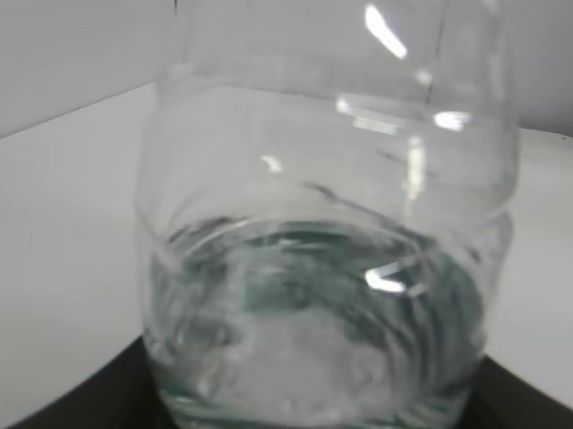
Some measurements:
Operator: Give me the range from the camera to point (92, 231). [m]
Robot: 0.313m
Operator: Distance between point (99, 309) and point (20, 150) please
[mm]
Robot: 233mm
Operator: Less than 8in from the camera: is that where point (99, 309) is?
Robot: no
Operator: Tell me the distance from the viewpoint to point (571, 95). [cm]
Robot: 52.9cm
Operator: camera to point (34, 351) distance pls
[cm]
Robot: 22.6cm
